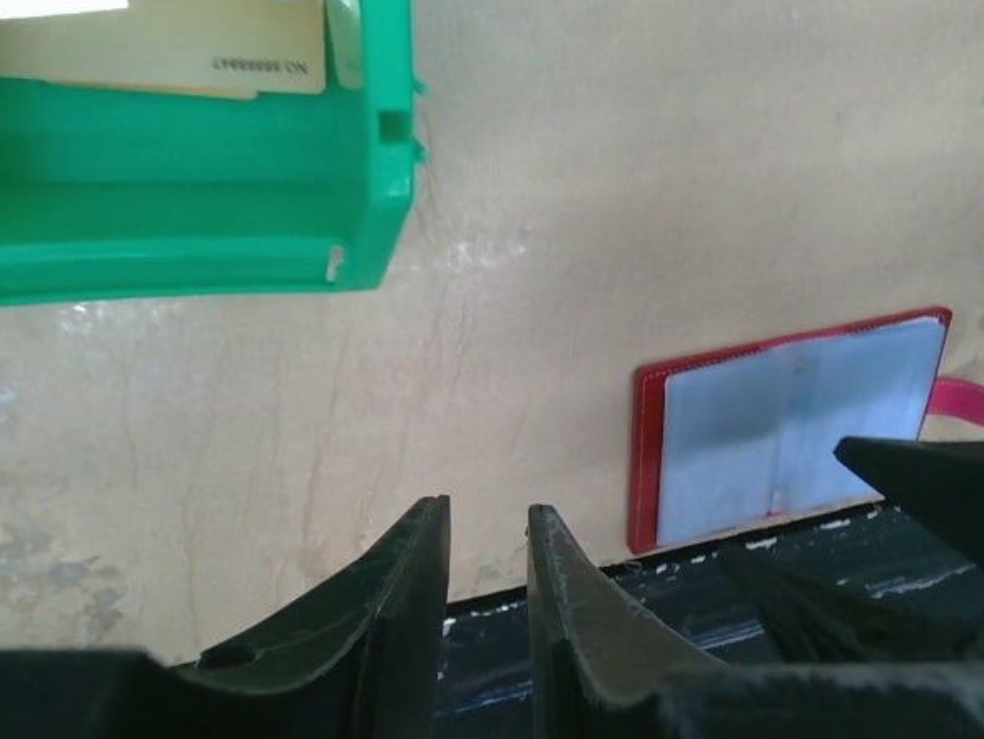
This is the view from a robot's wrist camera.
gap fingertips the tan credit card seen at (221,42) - 5.8 inches
